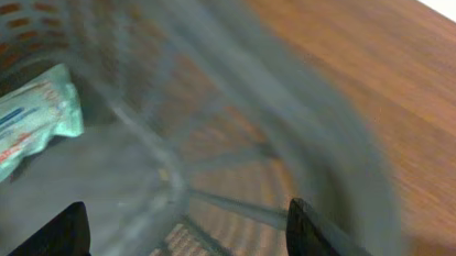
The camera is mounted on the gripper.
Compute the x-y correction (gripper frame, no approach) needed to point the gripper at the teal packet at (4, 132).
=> left 170mm / down 103mm
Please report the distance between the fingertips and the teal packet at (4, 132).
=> roughly 287mm
